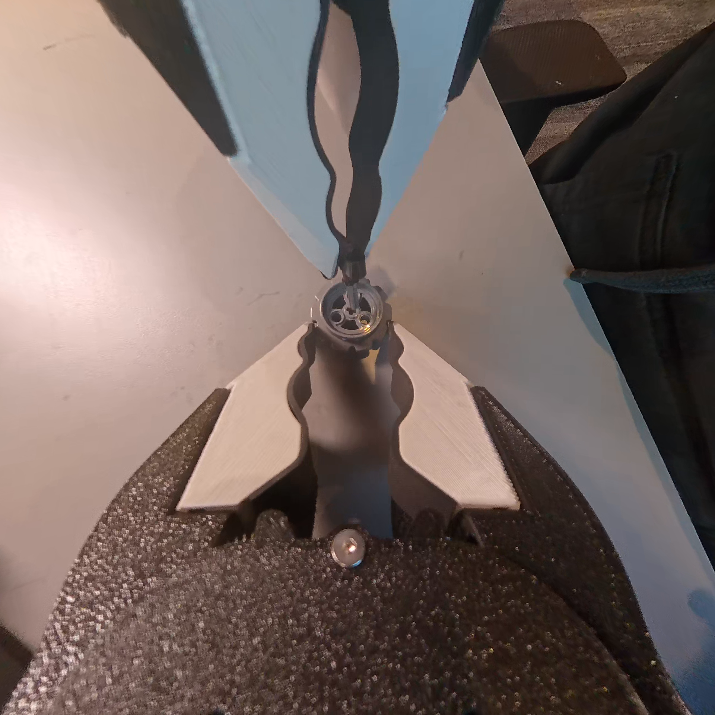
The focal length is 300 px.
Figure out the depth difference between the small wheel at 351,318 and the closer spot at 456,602 10 cm
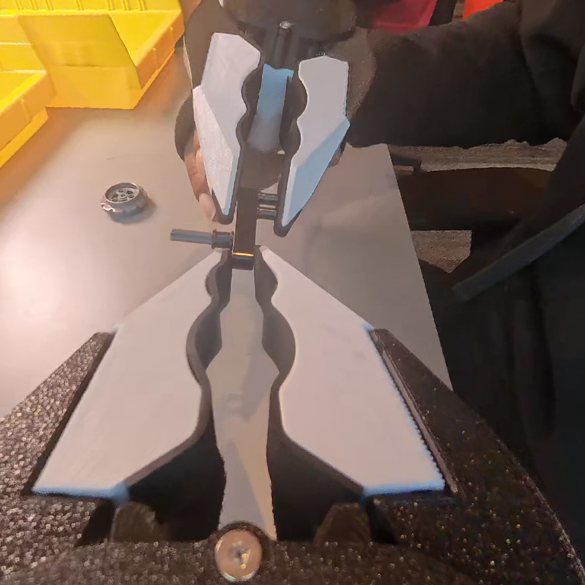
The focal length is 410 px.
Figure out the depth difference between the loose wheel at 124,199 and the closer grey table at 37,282 5 cm
